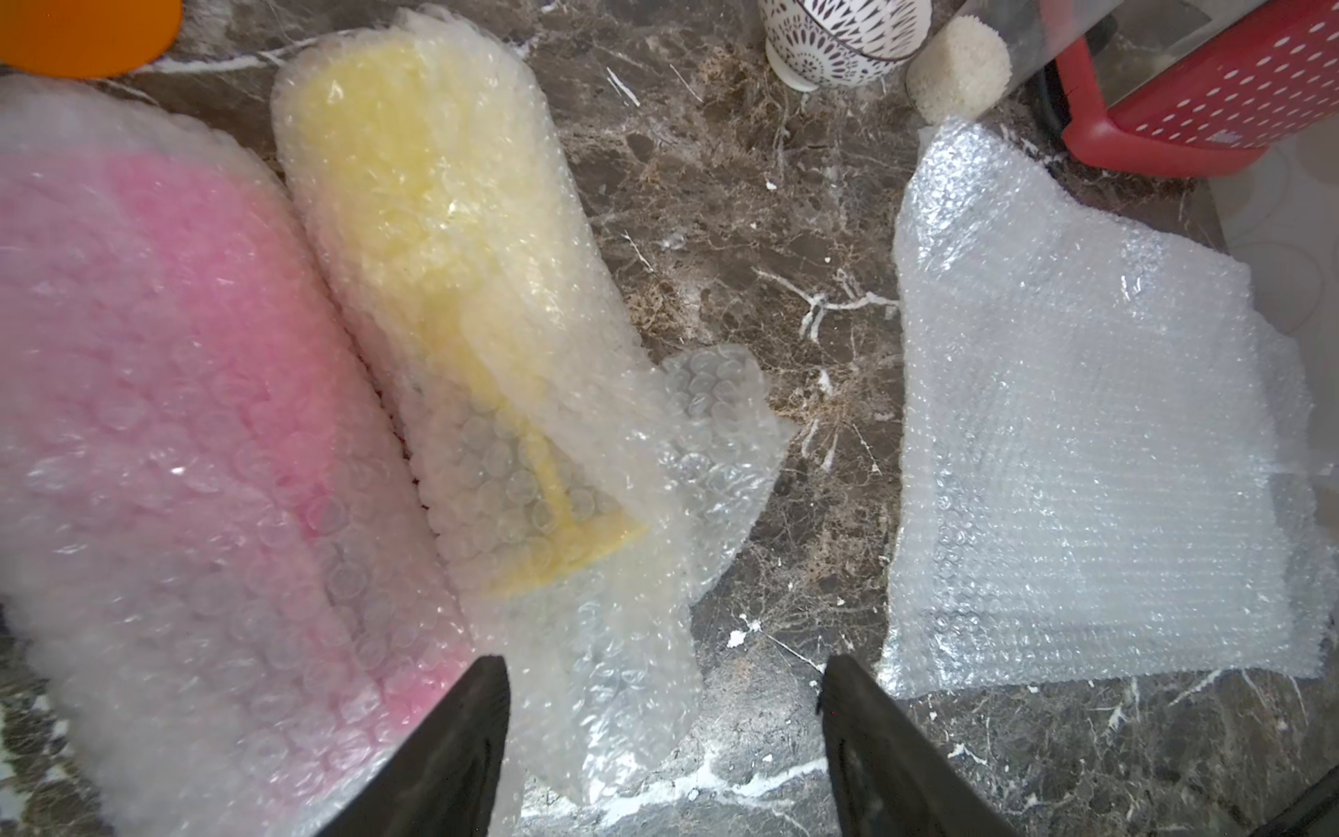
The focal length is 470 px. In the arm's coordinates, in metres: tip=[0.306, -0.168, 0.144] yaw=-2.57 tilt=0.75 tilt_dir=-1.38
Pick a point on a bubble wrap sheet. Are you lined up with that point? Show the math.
Bubble wrap sheet: at (1109, 538)
Spot straight below the gripper: (570, 594)
Offset right in the image ~ 0.379 m
Offset up in the image ~ 0.020 m
Image right, in the arm's axes = (cos(yaw), sin(yaw)) = (cos(-2.57), sin(-2.57)) = (-0.841, -0.541)
Image up, in the arm's axes = (-sin(yaw), cos(yaw)) = (0.541, -0.841)
Move = offset right * image right + offset up * image up = 0.379 * (-0.841, -0.541) + 0.020 * (0.541, -0.841) = (-0.308, -0.222) m
New position = tip + move = (0.306, -0.168) + (-0.308, -0.222) = (-0.002, -0.390) m
Distance to move = sqrt((-0.308)**2 + (-0.222)**2) = 0.380 m
Lined up (within 0.02 m)? 0.380 >= 0.02, so no
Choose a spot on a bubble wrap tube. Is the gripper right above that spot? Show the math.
Bubble wrap tube: at (230, 600)
Spot straight below the gripper: (570, 594)
Offset right in the image ~ -0.095 m
Offset up in the image ~ 0.013 m
Image right, in the arm's axes = (cos(yaw), sin(yaw)) = (cos(-2.57), sin(-2.57)) = (-0.841, -0.541)
Image up, in the arm's axes = (-sin(yaw), cos(yaw)) = (0.541, -0.841)
Move = offset right * image right + offset up * image up = -0.095 * (-0.841, -0.541) + 0.013 * (0.541, -0.841) = (0.087, 0.040) m
New position = tip + move = (0.306, -0.168) + (0.087, 0.040) = (0.393, -0.128) m
Distance to move = sqrt(0.087**2 + 0.040**2) = 0.096 m
Lined up (within 0.02 m)? 0.096 >= 0.02, so no
